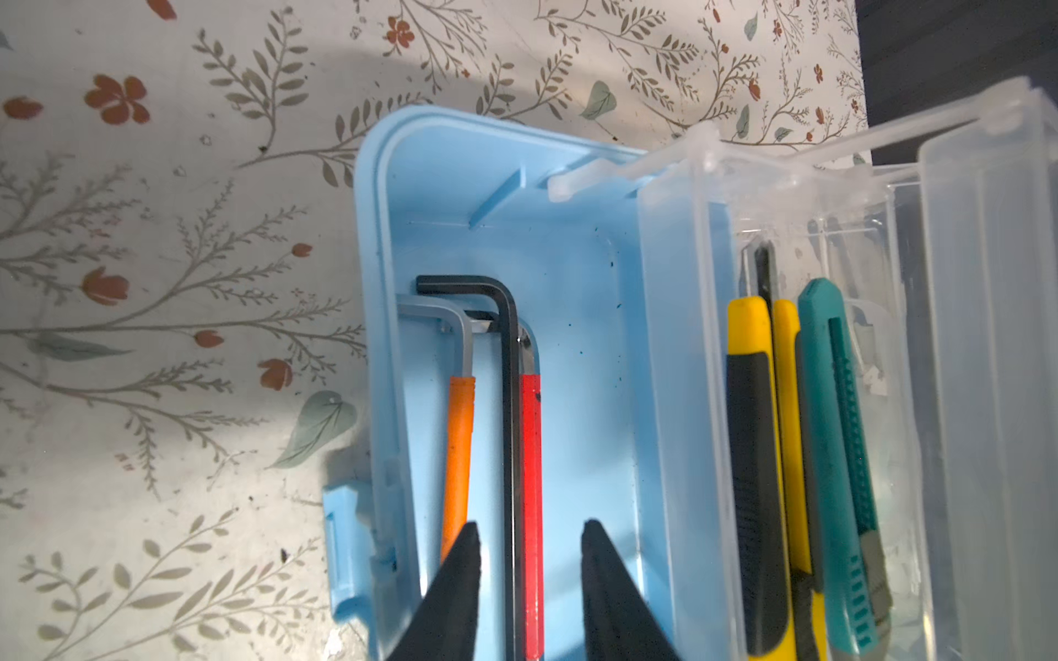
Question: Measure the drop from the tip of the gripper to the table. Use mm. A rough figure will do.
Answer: I'd estimate 90 mm.

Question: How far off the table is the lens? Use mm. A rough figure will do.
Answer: The camera is at 175 mm.

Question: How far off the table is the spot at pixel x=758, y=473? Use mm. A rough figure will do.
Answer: It's 100 mm up.

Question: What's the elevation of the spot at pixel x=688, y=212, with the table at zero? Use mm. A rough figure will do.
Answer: It's 108 mm up.

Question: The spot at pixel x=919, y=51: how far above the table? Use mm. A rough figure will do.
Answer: It's 26 mm up.

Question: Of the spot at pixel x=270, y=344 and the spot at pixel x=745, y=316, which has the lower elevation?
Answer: It's the spot at pixel x=270, y=344.

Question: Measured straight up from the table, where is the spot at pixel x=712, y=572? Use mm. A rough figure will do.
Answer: Its height is 106 mm.

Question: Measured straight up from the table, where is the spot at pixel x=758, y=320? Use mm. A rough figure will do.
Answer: It's 99 mm up.

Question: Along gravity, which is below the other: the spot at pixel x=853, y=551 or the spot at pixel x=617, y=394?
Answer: It's the spot at pixel x=617, y=394.

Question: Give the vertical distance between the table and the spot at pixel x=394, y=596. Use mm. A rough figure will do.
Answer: It's 71 mm up.

